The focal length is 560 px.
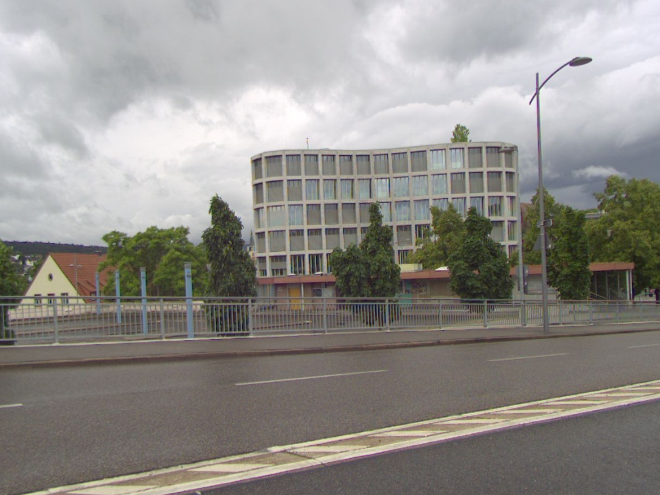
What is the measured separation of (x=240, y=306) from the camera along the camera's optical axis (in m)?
15.0

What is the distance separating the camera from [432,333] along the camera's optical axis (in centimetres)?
1601

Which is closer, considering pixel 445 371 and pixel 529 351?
pixel 445 371

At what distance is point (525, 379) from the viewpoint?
28.5ft

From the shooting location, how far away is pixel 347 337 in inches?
553

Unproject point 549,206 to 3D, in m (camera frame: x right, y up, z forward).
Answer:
(21.85, 3.85, 59.47)

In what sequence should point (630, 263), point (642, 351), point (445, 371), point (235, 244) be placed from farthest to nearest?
point (630, 263) → point (235, 244) → point (642, 351) → point (445, 371)

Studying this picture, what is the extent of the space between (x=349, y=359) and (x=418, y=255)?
162 ft

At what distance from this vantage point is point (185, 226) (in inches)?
2285

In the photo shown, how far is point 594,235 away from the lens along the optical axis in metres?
54.7

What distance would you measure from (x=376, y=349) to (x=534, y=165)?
1072cm

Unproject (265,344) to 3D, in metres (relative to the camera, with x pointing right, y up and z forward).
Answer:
(-1.47, -2.07, 12.26)

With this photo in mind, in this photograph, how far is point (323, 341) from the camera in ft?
43.9

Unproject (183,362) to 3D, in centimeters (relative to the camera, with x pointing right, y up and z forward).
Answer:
(-264, -199, 972)

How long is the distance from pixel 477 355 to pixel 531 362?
3.81ft

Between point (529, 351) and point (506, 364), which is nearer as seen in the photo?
point (506, 364)

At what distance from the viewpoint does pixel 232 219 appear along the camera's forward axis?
15.5 metres

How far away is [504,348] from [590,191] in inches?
1809

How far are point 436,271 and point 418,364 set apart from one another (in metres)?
36.2

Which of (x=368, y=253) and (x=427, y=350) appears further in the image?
(x=368, y=253)

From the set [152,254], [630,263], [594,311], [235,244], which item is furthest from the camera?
[152,254]

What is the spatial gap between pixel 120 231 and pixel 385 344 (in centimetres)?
4717

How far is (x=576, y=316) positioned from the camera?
2509 centimetres
